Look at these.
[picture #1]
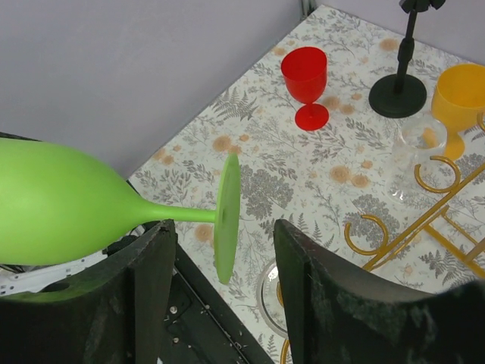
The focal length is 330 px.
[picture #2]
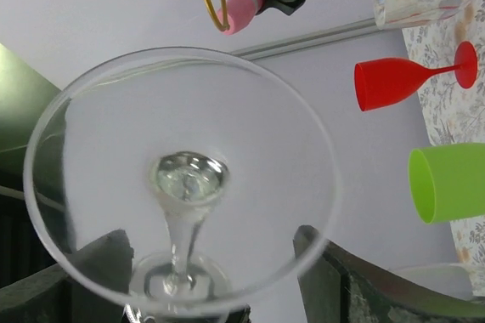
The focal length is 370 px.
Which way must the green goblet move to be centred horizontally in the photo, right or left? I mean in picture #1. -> right
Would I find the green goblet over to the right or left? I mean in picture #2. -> right
